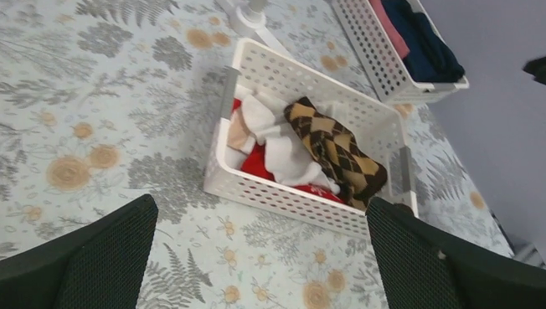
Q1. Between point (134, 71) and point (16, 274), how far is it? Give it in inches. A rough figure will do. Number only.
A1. 18

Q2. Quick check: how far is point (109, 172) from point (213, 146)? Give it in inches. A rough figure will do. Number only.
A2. 5

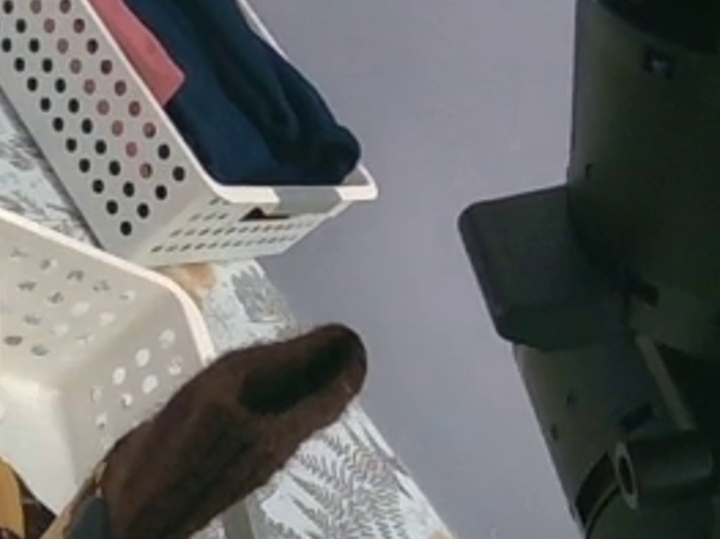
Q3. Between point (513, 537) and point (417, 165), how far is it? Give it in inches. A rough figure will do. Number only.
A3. 11

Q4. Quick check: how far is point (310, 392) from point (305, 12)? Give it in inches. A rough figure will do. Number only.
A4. 30

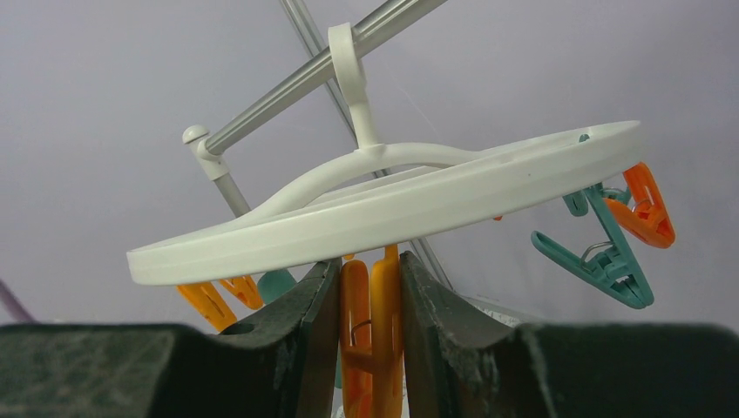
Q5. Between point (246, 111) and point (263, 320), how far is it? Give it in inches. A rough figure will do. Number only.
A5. 12

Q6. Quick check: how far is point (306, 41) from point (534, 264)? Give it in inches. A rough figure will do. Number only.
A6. 24

